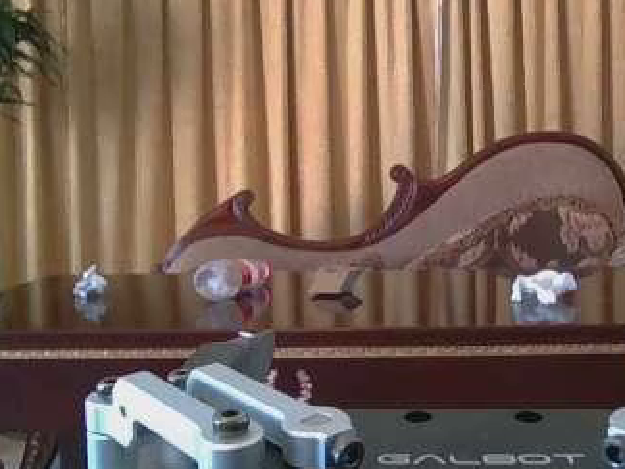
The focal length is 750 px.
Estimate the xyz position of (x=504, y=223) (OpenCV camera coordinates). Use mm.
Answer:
(611, -33, 2342)

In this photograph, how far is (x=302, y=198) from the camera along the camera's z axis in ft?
10.694

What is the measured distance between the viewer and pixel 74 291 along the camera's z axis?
4.625 feet

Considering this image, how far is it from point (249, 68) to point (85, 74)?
0.712 metres

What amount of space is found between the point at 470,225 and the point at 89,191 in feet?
5.874

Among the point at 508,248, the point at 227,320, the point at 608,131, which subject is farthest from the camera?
the point at 608,131

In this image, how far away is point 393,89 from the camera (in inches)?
123.02

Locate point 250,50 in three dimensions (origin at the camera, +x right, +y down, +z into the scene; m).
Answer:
(-0.257, -0.787, 3.228)

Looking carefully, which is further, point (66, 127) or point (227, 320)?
point (66, 127)

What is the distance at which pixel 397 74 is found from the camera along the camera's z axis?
310.8 cm

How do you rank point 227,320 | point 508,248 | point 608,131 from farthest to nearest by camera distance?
point 608,131 → point 508,248 → point 227,320

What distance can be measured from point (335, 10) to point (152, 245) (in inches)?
50.64

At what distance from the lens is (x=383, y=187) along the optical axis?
3.199 meters

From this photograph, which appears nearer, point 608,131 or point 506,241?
point 506,241

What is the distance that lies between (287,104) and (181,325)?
86.29 inches

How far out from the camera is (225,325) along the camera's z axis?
1134mm

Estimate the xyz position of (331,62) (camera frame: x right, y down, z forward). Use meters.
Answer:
(0.085, -0.738, 3.195)

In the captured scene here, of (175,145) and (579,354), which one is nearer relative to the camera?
(579,354)

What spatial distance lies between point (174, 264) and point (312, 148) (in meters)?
0.814

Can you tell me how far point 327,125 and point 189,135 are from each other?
599 millimetres

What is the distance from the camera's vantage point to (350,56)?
10.264 ft

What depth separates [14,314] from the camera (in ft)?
4.196

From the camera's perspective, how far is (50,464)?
6.352ft
